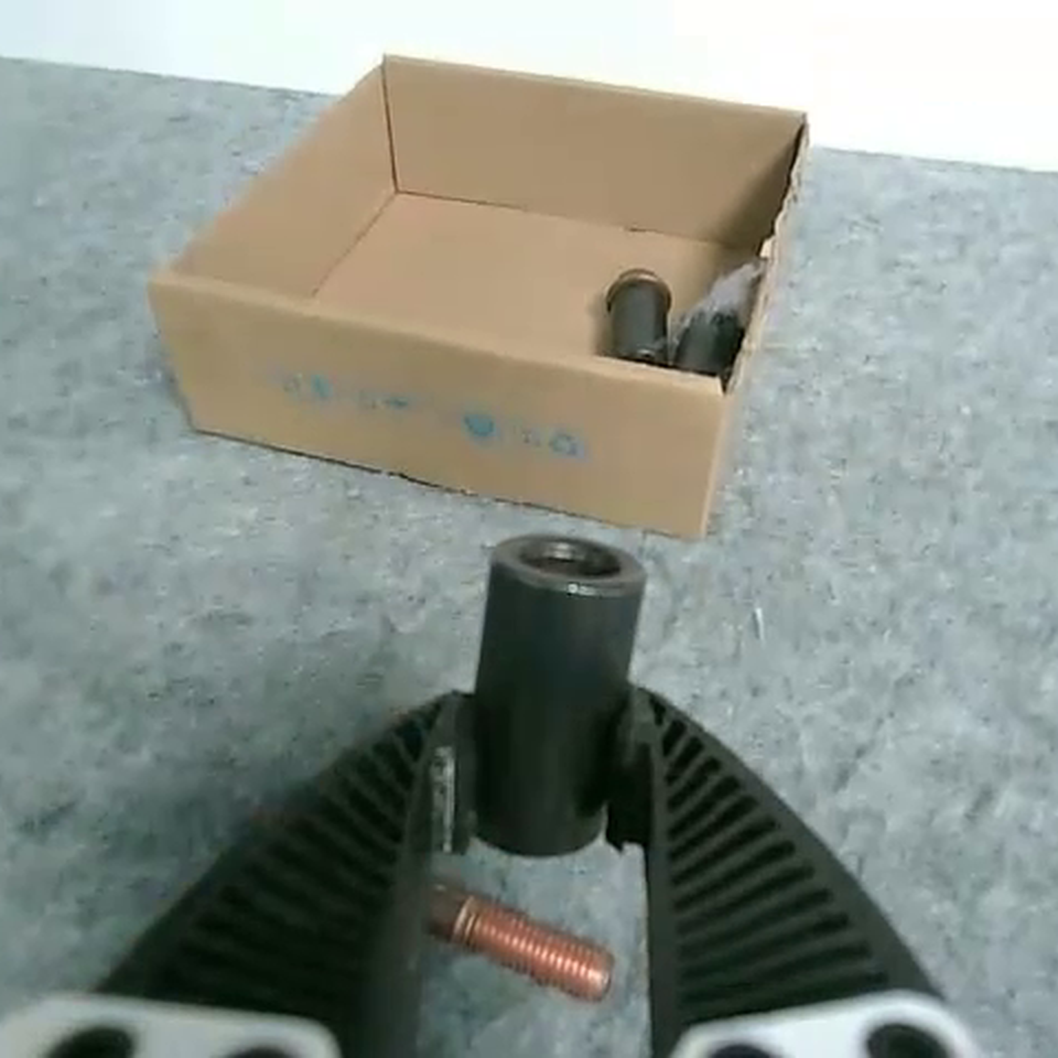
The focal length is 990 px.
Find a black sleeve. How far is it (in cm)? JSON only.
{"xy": [556, 640], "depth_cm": 11.9}
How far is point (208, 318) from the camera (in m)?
0.252
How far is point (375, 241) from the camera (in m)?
0.358
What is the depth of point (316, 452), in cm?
27.9
